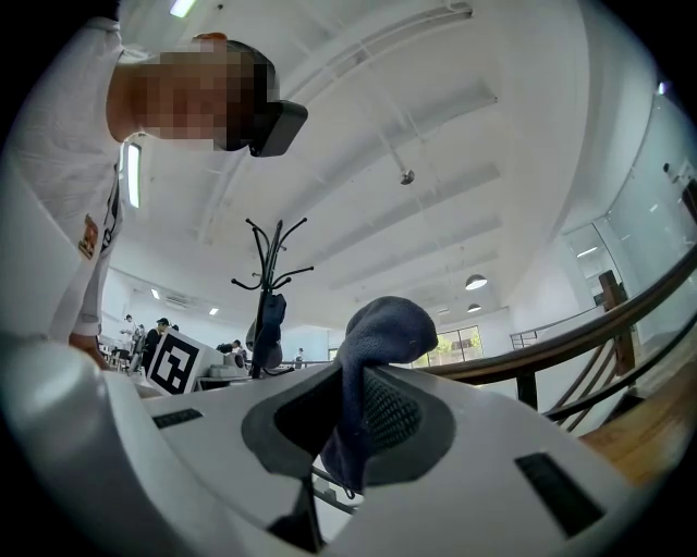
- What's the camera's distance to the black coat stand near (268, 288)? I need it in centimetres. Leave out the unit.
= 67
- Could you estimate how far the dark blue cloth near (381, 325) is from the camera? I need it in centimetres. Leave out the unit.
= 11
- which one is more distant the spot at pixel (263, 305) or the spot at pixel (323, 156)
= spot at pixel (323, 156)
